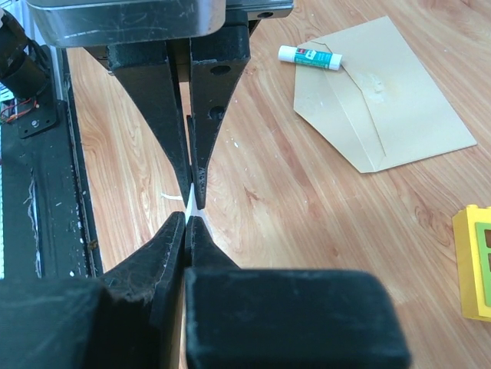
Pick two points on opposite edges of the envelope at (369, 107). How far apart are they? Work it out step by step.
Physical size ≈ 15.4 cm
Edge pixels: (326, 138), (424, 69)
Size in pixels = √((424 − 326)² + (138 − 69)²) = 120 px
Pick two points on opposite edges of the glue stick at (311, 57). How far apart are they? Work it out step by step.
Physical size ≈ 8.2 cm
Edge pixels: (278, 52), (339, 62)
Size in pixels = √((339 − 278)² + (62 − 52)²) = 62 px
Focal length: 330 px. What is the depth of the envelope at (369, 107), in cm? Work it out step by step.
Distance = focal length × physical size ÷ size in pixels = 330 × 15.4 ÷ 120 = 42.4 cm
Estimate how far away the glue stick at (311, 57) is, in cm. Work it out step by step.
Distance = focal length × physical size ÷ size in pixels = 330 × 8.2 ÷ 62 = 43.6 cm
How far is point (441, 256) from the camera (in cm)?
32.2
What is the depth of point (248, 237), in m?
0.379
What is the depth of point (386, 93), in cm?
40.6
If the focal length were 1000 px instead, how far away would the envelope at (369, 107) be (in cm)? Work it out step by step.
Distance = focal length × physical size ÷ size in pixels = 1000 × 15.4 ÷ 120 = 128.3 cm
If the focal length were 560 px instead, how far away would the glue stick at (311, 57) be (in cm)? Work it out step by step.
Distance = focal length × physical size ÷ size in pixels = 560 × 8.2 ÷ 62 = 74.1 cm
